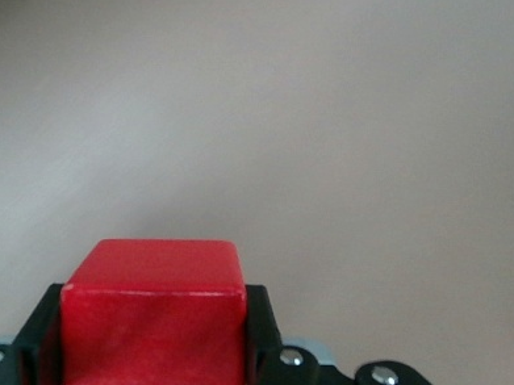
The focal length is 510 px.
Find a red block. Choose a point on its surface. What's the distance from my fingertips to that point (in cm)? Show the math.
Where the fingertips would meet: pixel (156, 311), depth ≈ 16.4 cm
Red block: pixel (153, 309), depth ≈ 13.4 cm
Forward = object depth - fingertip depth = 13.4 - 16.4 = -3.0 cm
Right of the fingertips ≈ 0.1 cm
Down from the fingertips ≈ -1.2 cm
Distance = √(forward² + right² + down²) = √((-3.0)² + 0.1² + (-1.2)²) = 3.2 cm
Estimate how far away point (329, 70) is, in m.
0.401
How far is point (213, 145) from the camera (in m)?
0.375
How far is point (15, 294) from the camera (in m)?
0.335
